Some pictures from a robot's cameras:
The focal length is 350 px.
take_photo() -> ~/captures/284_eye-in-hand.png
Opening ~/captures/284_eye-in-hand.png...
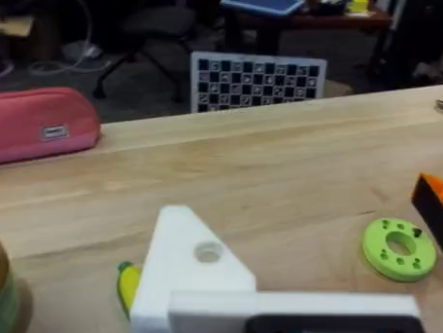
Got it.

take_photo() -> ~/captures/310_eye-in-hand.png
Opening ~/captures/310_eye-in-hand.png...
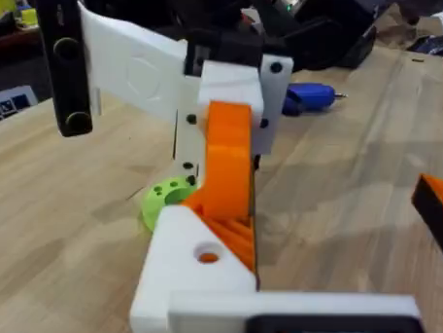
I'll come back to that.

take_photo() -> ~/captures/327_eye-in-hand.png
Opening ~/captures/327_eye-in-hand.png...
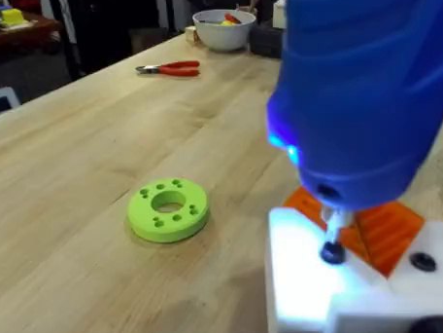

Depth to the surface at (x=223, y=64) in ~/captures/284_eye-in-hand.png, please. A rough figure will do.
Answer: Around 1.65 meters
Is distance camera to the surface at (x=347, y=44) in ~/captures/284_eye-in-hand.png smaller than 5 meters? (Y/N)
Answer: Y
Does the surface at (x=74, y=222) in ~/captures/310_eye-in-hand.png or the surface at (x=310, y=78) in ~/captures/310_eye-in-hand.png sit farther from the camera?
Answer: The surface at (x=310, y=78) in ~/captures/310_eye-in-hand.png
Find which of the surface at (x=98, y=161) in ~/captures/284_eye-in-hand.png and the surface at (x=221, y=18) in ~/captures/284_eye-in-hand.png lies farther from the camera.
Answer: The surface at (x=221, y=18) in ~/captures/284_eye-in-hand.png
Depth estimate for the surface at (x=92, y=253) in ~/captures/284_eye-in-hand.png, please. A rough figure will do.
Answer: Around 0.45 meters
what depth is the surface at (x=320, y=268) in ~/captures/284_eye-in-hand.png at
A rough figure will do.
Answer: Around 0.43 meters
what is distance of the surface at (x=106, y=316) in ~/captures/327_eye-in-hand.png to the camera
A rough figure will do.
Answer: Around 0.31 meters
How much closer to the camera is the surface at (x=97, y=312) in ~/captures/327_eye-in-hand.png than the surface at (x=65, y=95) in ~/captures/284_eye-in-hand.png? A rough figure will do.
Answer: 0.25 meters
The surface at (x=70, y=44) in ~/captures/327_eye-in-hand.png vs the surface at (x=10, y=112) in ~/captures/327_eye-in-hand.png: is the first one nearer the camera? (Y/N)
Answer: N
